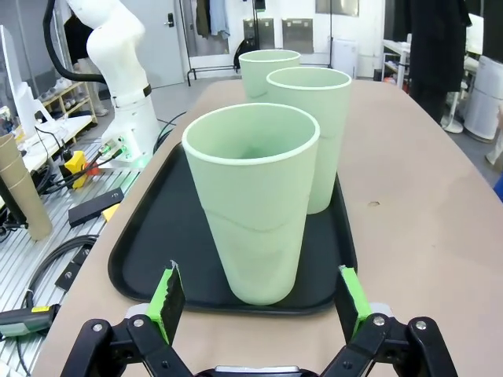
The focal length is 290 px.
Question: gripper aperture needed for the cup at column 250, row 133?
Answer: Just about 7 cm.

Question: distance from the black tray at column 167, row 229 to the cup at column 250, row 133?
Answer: Straight line: 18 cm.

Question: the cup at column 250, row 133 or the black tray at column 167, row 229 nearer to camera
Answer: the cup

